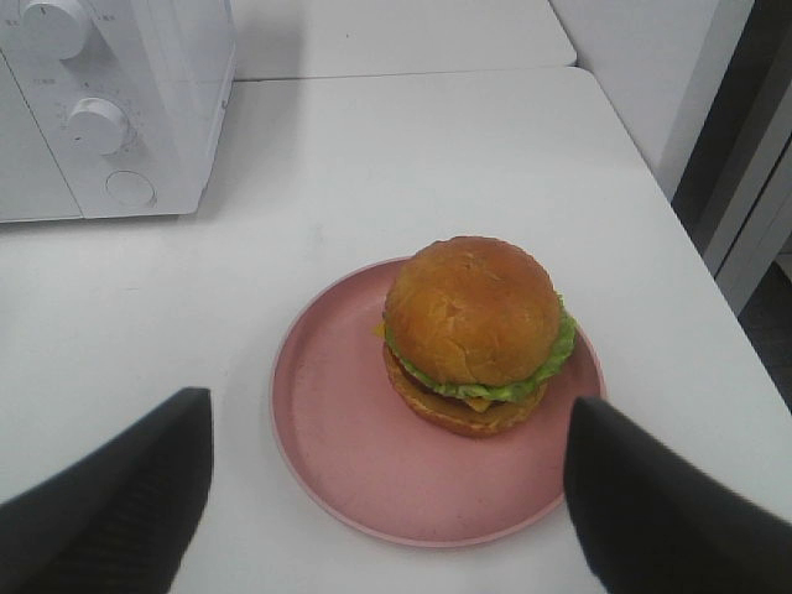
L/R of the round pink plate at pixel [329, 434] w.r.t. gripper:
Left
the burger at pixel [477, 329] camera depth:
0.313 meters
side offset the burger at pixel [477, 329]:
0.044 meters to the right
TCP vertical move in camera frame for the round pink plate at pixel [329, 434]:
Down
